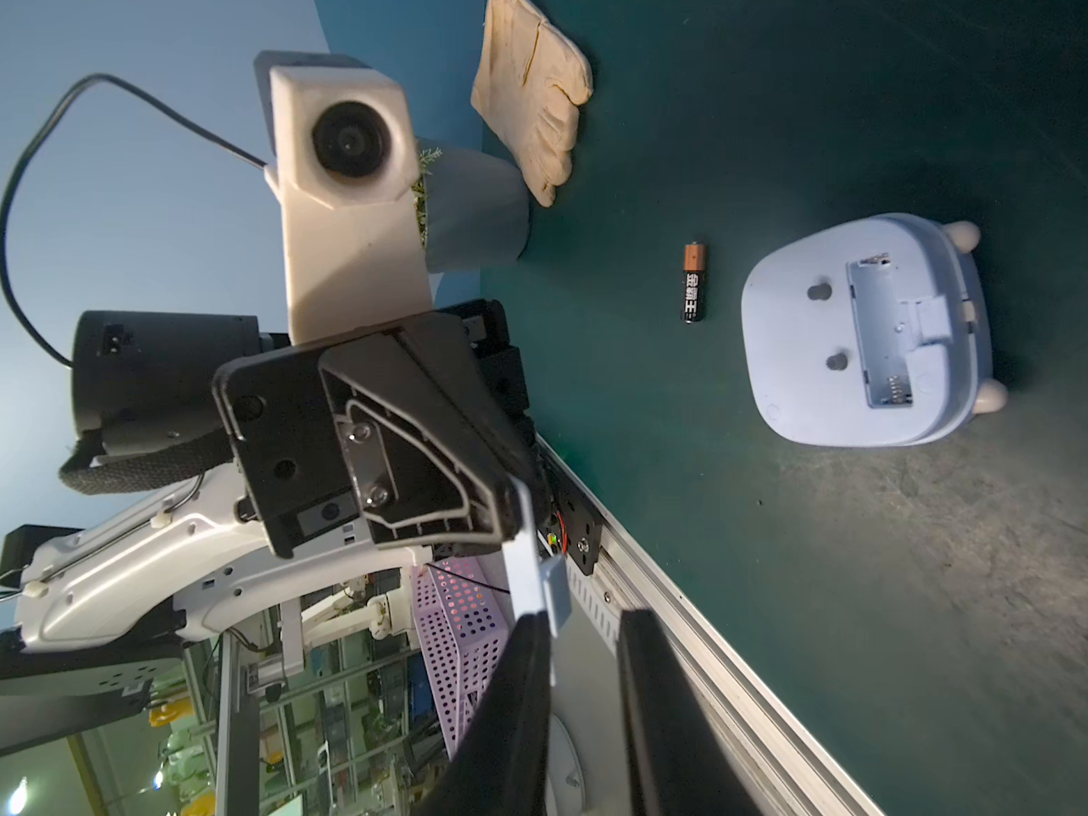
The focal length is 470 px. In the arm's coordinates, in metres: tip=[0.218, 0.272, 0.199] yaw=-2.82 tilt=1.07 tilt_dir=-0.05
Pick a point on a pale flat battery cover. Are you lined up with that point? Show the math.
Pale flat battery cover: at (531, 562)
Where the gripper would land if lowered straight down: (994, 479)
Offset right in the image ≈ -0.024 m
Offset up in the image ≈ 0.006 m (as if seen from straight overhead; perspective puts the point's pixel below the landing spot)
Image right, in the arm's axes = (cos(yaw), sin(yaw)) = (cos(-2.82), sin(-2.82)) = (-0.949, -0.316)
Image up, in the arm's axes = (-sin(yaw), cos(yaw)) = (0.316, -0.949)
Move = offset right × image right + offset up × image up = -0.024 × (-0.949, -0.316) + 0.006 × (0.316, -0.949) = (0.025, 0.002) m
New position = tip + move = (0.218, 0.272) + (0.025, 0.002) = (0.243, 0.274) m
Distance to move = √(0.025² + 0.002²) = 0.025 m
Lined up (within 0.02 m)? 0.025 ≥ 0.02, so no
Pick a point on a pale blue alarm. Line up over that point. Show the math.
Pale blue alarm: at (819, 331)
Where the gripper would land if lowered straight down: (994, 479)
Offset right in the image ≈ -0.053 m
Offset up in the image ≈ 0.054 m
Image right, in the arm's axes = (cos(yaw), sin(yaw)) = (cos(-2.82), sin(-2.82)) = (-0.949, -0.316)
Image up, in the arm's axes = (-sin(yaw), cos(yaw)) = (0.316, -0.949)
Move = offset right × image right + offset up × image up = -0.053 × (-0.949, -0.316) + 0.054 × (0.316, -0.949) = (0.067, -0.034) m
New position = tip + move = (0.218, 0.272) + (0.067, -0.034) = (0.285, 0.238) m
Distance to move = √(0.067² + (-0.034)²) = 0.075 m
Lined up before the move (within 0.02 m)? 0.075 ≥ 0.02, so no
